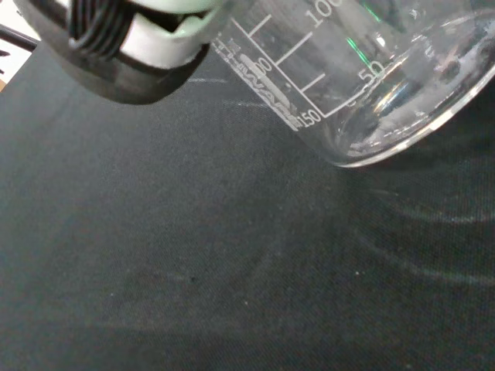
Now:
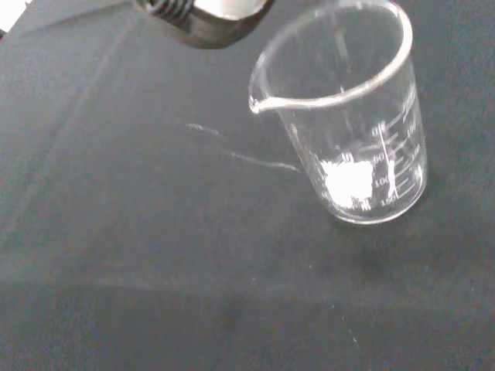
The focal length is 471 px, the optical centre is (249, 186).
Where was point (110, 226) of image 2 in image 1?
[71, 230]
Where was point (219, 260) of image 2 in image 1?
[195, 272]
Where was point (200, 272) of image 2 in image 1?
[166, 294]
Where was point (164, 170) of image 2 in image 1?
[146, 145]
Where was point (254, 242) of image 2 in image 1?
[252, 235]
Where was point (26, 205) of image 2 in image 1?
[0, 215]
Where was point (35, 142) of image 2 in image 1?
[29, 140]
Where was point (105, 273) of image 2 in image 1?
[50, 302]
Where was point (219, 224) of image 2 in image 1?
[203, 211]
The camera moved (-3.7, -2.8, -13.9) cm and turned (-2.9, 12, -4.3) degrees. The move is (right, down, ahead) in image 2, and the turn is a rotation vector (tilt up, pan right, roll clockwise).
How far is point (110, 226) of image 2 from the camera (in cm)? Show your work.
Match in image 1: (71, 230)
Lens distortion: small
With the camera's turn undone = (71, 230) rotated by (2.9, -12, 4.3) degrees = (-55, 191)
Disparity in x = -55 − 110 = -165 px
Pixels from centre = -55 − 249 = -304 px
Depth = (focal length × move right − pixels from centre × move ahead) / disparity = (471 × (-3.7) − (-304) × (-13.9)) / (-165) = (-1742.7 − 4225.6) / (-165) = -5968.3 / (-165) = 36.2 cm
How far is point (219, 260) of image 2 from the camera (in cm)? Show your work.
Match in image 1: (195, 272)
Lens distortion: small
With the camera's turn undone = (195, 272) rotated by (2.9, -12, 4.3) degrees = (86, 243)
Disparity in x = 86 − 219 = -133 px
Pixels from centre = 86 − 249 = -163 px
Depth = (focal length × move right − pixels from centre × move ahead) / disparity = (471 × (-3.7) − (-163) × (-13.9)) / (-133) = (-1742.7 − 2265.7) / (-133) = -4008.4 / (-133) = 30.1 cm
